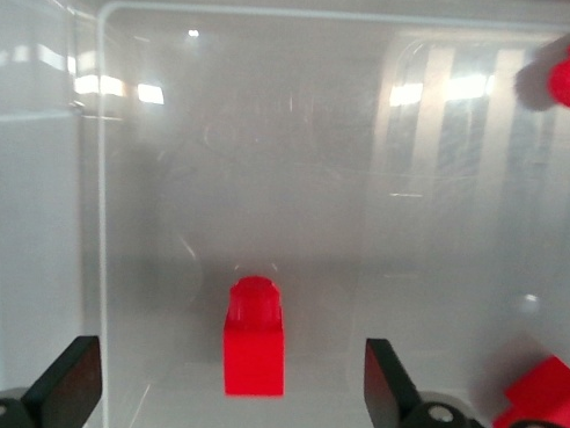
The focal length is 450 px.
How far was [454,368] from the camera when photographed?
0.904 ft

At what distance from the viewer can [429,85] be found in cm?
23.7

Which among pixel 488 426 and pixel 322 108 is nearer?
pixel 322 108

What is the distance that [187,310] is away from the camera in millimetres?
261

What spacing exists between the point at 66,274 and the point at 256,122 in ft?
0.46

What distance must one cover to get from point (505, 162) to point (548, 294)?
82 mm

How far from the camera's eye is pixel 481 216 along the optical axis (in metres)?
0.26

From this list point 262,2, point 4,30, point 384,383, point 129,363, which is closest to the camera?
point 384,383

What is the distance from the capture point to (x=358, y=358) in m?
0.27

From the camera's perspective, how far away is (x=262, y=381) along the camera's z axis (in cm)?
23.0

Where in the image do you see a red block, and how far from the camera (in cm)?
(255, 335), 22.5 cm

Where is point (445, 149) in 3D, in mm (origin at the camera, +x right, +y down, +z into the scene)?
(86, -35, 245)

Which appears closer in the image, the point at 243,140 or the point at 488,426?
the point at 243,140

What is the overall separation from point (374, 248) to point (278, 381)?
0.09 meters

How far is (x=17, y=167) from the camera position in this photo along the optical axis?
0.21 m

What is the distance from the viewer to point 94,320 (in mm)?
261

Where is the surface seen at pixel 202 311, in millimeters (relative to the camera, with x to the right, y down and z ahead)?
(-48, 56, 262)

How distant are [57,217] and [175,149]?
78 mm
